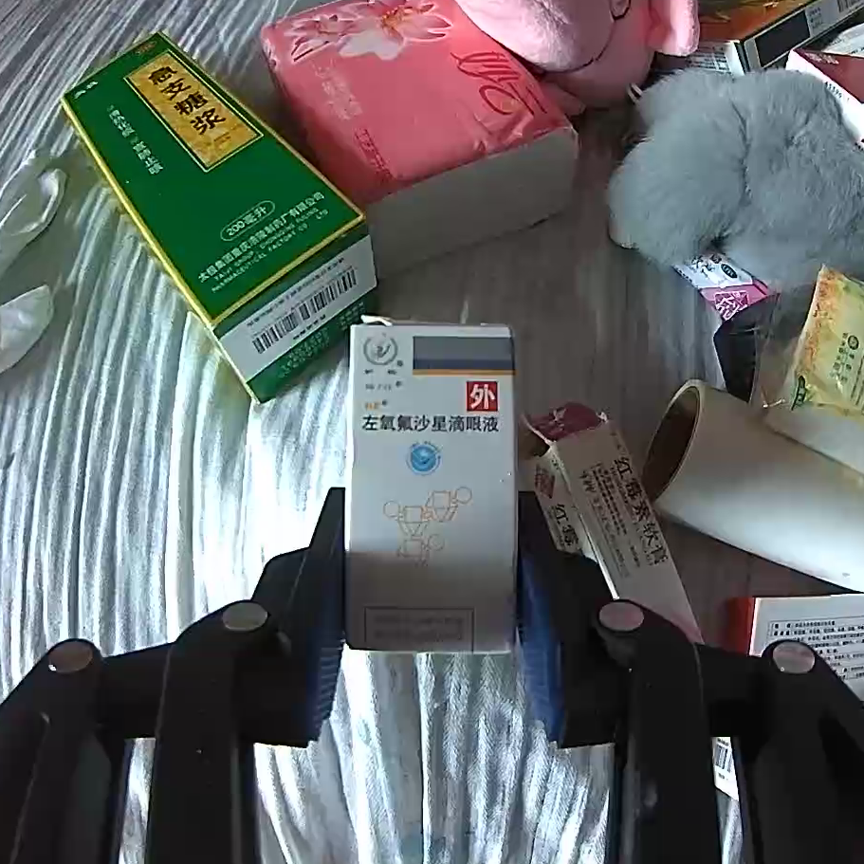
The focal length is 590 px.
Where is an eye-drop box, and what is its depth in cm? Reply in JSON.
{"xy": [430, 475], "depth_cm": 10.1}
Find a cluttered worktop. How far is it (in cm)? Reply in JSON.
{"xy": [47, 523], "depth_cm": 18.4}
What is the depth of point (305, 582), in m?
0.089
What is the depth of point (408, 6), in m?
0.209
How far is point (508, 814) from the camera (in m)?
0.149
